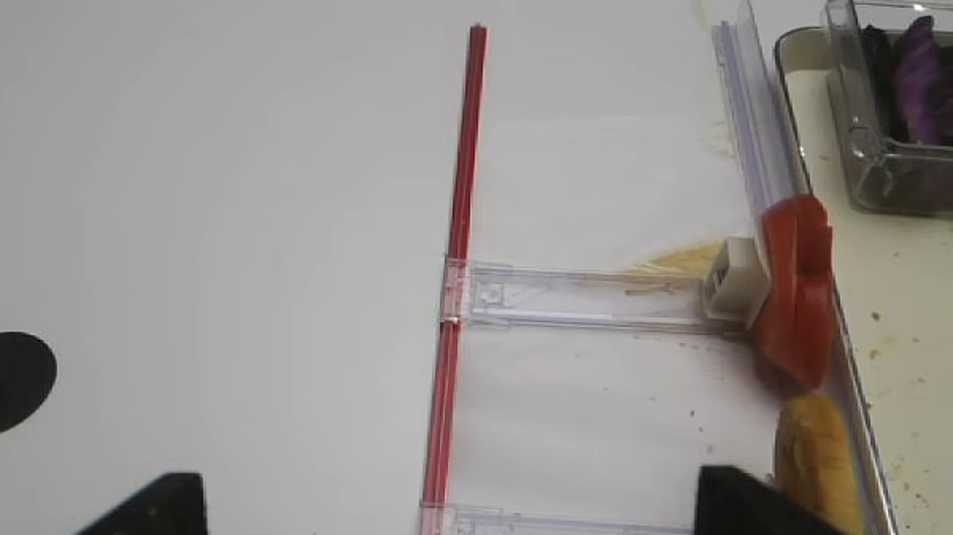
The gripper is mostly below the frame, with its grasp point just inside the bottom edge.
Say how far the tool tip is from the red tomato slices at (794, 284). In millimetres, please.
270 millimetres
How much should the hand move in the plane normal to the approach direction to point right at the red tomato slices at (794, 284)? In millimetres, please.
right: 152 millimetres / down: 30 millimetres
